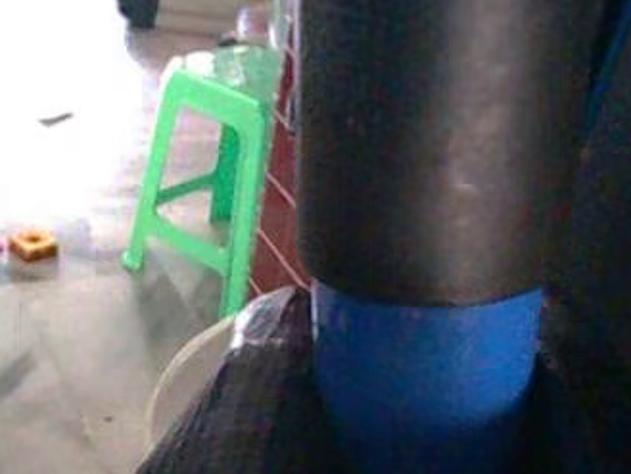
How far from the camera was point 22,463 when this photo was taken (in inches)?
40.17

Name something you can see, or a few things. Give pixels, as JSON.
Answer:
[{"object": "green plastic stool", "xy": [200, 169]}]

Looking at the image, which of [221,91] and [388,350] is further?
[221,91]

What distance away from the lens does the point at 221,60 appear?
4.479 ft

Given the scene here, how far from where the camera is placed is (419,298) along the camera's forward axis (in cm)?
6.1

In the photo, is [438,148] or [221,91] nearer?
[438,148]

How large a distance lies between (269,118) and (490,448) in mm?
1213

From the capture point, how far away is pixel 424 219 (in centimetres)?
6.0

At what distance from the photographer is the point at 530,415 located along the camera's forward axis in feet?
0.226

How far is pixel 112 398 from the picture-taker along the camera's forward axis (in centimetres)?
115.0

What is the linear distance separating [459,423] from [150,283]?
138.5 centimetres

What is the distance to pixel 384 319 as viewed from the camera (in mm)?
63

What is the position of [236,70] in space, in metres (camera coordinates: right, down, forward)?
(-0.134, -0.283, 1.338)

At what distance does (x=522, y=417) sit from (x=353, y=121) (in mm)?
31

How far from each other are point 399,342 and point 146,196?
1344 millimetres

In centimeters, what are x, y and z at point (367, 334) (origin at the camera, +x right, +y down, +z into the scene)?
(0.4, 0.8, 6.4)

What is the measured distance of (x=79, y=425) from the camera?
1.094 metres

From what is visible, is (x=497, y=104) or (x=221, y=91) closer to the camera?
(x=497, y=104)
